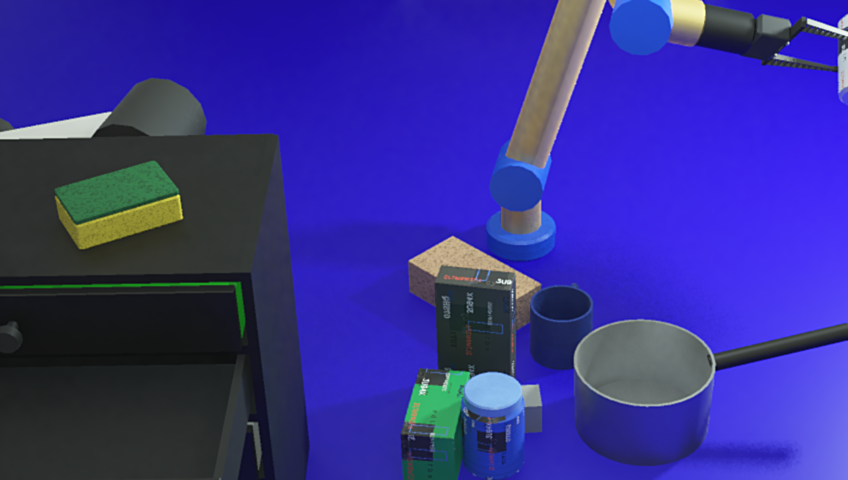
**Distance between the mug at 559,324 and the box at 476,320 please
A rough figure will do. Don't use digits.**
thirteen centimetres

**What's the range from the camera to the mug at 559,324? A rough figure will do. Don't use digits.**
two hundred centimetres

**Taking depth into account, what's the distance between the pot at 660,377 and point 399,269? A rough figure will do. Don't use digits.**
forty-four centimetres

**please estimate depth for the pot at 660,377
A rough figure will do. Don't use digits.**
two hundred centimetres

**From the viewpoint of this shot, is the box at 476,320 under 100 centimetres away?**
nope

